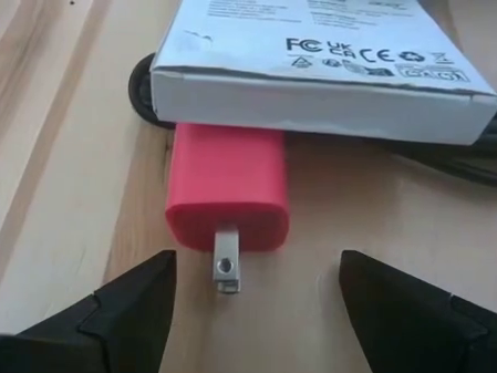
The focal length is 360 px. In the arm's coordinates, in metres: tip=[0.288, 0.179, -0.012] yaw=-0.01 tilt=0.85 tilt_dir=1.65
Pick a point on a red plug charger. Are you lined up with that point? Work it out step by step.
Red plug charger: pixel (227, 189)
Going straight down, the gripper lands at: (260, 267)
Error right in the picture ≈ -0.007 m
Error up in the picture ≈ 0.010 m
Picture right, in the arm's axes = (cos(yaw), sin(yaw)) = (cos(-0.01), sin(-0.01)) = (1.000, -0.010)
Picture up, in the arm's axes = (-sin(yaw), cos(yaw)) = (0.010, 1.000)
Move = error right · picture right + error up · picture up = -0.007 · (1.000, -0.010) + 0.010 · (0.010, 1.000) = (-0.007, 0.010) m
Target = tip + move = (0.288, 0.179) + (-0.007, 0.010) = (0.281, 0.189) m
Distance to move = √((-0.007)² + 0.010²) = 0.012 m
Lined up (within 0.02 m)? 0.012 < 0.02, so yes
